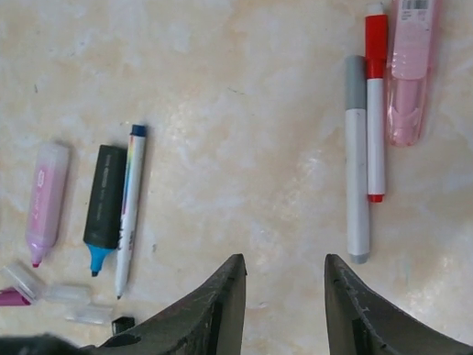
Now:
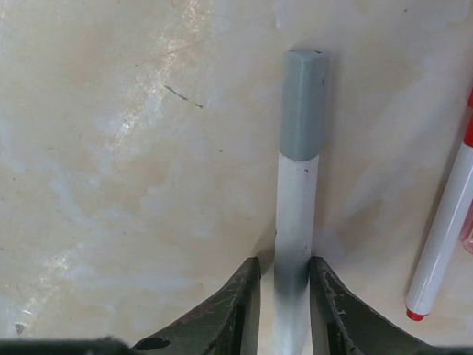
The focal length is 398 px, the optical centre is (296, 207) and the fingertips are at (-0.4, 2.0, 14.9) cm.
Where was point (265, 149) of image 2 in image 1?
[273, 110]
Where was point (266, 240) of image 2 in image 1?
[279, 164]
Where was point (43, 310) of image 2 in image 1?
[167, 232]
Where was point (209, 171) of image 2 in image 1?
[248, 127]
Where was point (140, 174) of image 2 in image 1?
[217, 135]
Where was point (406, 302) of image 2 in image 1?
[367, 189]
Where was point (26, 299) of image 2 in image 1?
[160, 225]
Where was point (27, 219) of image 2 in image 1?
[165, 171]
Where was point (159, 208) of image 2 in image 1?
[226, 153]
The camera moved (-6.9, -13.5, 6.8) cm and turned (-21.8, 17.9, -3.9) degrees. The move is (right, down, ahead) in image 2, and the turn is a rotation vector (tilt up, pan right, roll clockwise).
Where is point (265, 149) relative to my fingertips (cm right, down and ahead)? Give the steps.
Match in image 1: (273, 110)
Lens distortion: small
With the camera's turn undone = (273, 110) rotated by (21.8, -17.9, 3.9) degrees = (136, -101)
Parallax in y = -101 - 149 = -250 px
Pixels from centre = -101 - 207 = -308 px
Depth = (focal length * move down - pixels from centre * move ahead) / parallax = (398 * (-13.5) - (-308) * 6.8) / (-250) = (-5373 - (-2094.4)) / (-250) = -3278.6 / (-250) = 13.1 cm
Right of the camera = (x - centre x) * depth / focal length = (265 - 296) * 13.1 / 398 = -1.0 cm
Down from the camera = (y - centre y) * depth / focal length = (149 - 207) * 13.1 / 398 = -1.9 cm
From the fingertips = (right, down, depth) - fingertips = (-1.0, -1.9, 13.1) - (-0.4, 2.0, 14.9) = (-0.6, -3.9, -1.8) cm
Between the fingers? no
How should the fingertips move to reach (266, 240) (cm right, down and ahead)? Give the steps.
Match in image 1: (279, 164)
Lens distortion: small
With the camera's turn undone = (279, 164) rotated by (21.8, -17.9, 3.9) degrees = (145, -21)
Parallax in y = -21 - 240 = -261 px
Pixels from centre = -21 - 207 = -228 px
Depth = (focal length * move down - pixels from centre * move ahead) / parallax = (398 * (-13.5) - (-228) * 6.8) / (-261) = (-5373 - (-1550.4)) / (-261) = -3822.6 / (-261) = 14.6 cm
Right of the camera = (x - centre x) * depth / focal length = (266 - 296) * 14.6 / 398 = -1.1 cm
Down from the camera = (y - centre y) * depth / focal length = (240 - 207) * 14.6 / 398 = 1.2 cm
From the fingertips = (right, down, depth) - fingertips = (-1.1, 1.2, 14.6) - (-0.4, 2.0, 14.9) = (-0.7, -0.8, -0.3) cm
Between the fingers? yes
